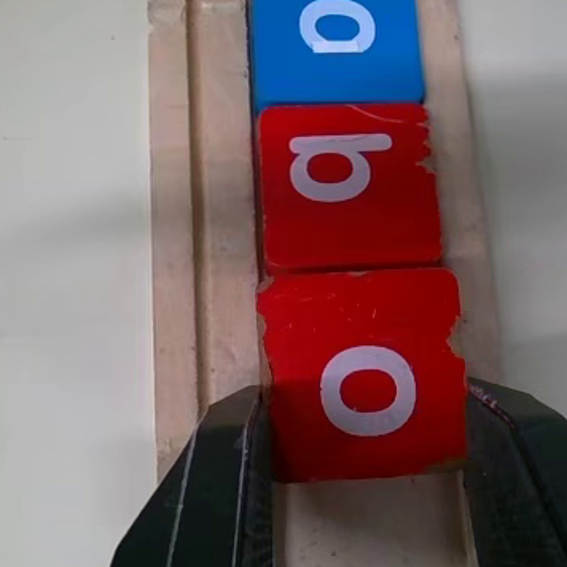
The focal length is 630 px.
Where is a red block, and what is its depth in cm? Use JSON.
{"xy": [370, 386], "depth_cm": 9.7}
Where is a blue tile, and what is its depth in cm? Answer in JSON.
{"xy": [292, 72], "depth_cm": 12.1}
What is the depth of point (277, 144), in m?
0.12
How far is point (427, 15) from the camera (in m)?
0.13
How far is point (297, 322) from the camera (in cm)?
9.9
